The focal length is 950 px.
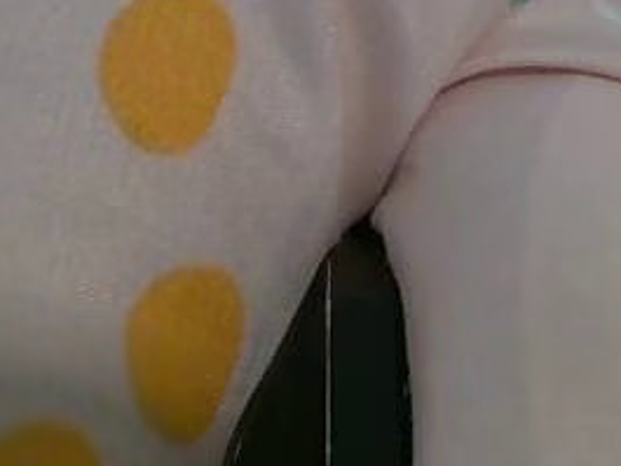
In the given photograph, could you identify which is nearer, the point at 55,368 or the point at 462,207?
the point at 55,368

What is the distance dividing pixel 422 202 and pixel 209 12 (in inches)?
1.10

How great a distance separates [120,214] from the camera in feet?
0.22

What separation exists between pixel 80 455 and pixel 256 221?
0.02m

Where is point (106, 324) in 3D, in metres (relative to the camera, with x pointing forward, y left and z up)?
(0.066, 0.014, -0.006)

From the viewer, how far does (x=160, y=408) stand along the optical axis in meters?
0.07

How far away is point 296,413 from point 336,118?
0.086 feet

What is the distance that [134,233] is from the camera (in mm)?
67

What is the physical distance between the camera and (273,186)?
77 millimetres

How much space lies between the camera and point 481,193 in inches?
3.41

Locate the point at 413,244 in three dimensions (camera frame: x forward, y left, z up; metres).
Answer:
(0.086, -0.009, -0.001)

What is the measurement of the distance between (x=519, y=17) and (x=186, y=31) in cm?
4.5

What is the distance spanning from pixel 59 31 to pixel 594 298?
0.154ft

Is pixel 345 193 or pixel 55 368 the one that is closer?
pixel 55 368

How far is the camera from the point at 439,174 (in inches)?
3.55

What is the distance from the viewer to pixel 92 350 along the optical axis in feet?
0.21

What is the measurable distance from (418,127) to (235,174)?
0.03 m

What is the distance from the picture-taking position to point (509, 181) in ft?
0.28

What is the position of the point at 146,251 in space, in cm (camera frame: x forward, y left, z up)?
(6.8, 1.1, -0.1)

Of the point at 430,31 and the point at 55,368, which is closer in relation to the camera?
the point at 55,368

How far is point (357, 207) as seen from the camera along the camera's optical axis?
0.293 feet
